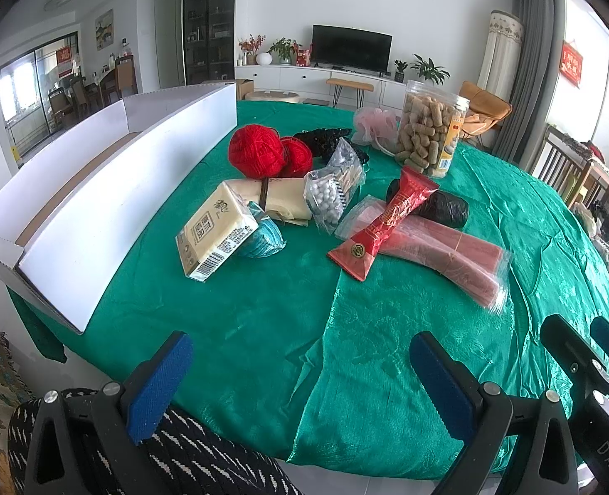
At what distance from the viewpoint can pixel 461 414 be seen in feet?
0.182

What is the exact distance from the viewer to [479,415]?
0.049m

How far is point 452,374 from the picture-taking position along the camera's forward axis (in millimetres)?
66

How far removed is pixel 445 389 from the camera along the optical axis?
6.7 centimetres
